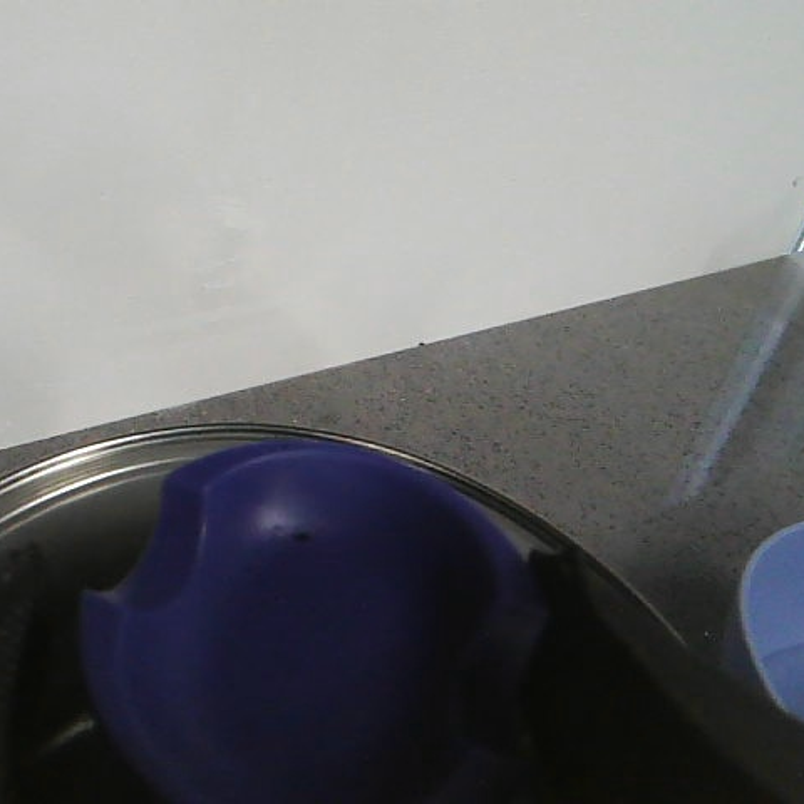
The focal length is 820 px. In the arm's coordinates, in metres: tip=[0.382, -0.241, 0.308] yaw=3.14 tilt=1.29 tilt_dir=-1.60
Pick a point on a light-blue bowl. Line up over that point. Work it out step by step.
Light-blue bowl: pixel (778, 618)
Going straight down, the gripper lands at: (286, 603)
Gap right in the picture: about 0.206 m
Gap up in the picture: about 0.123 m
Picture right, in the arm's axes = (cos(yaw), sin(yaw)) = (cos(3.14), sin(3.14)) = (-1.000, 0.002)
Picture up, in the arm's axes = (-sin(yaw), cos(yaw)) = (-0.002, -1.000)
Move = gap right * picture right + gap up * picture up = 0.206 * (-1.000, 0.002) + 0.123 * (-0.002, -1.000) = (-0.206, -0.123) m
Goal = tip + move = (0.382, -0.241) + (-0.206, -0.123) = (0.176, -0.364) m
Distance to move = sqrt((-0.206)^2 + (-0.123)^2) = 0.240 m
Lined up to begin with (within 0.02 m)? 0.240 >= 0.02, so no
